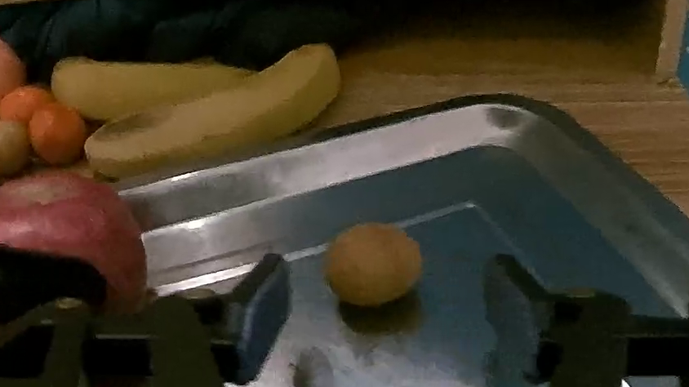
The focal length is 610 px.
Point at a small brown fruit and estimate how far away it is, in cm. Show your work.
Pixel: (373, 264)
Endpoints: (324, 265), (421, 265)
Size in pixels = 421 - 324 = 97 px
Physical size ≈ 2.9 cm
Distance = focal length * physical size / size in pixels = 610 * 2.9 / 97 = 18.2 cm
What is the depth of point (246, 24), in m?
0.320
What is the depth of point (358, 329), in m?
0.176
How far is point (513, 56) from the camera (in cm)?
32.3
